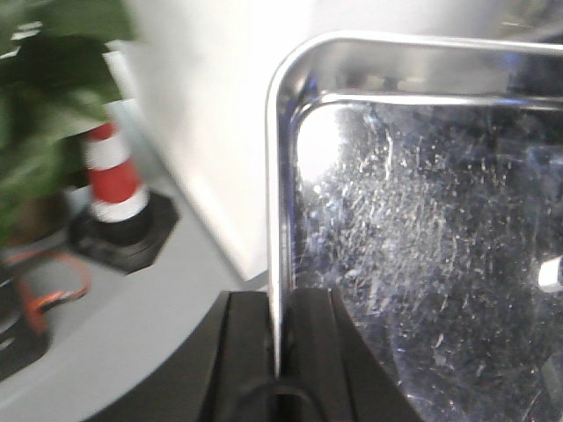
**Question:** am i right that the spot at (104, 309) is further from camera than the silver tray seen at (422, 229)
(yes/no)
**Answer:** yes

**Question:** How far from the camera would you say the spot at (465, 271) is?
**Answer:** 158 millimeters

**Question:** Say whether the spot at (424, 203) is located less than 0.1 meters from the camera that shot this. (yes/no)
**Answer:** no

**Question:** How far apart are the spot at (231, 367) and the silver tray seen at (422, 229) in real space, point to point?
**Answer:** 102 millimeters

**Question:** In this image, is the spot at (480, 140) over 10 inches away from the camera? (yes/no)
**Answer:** no

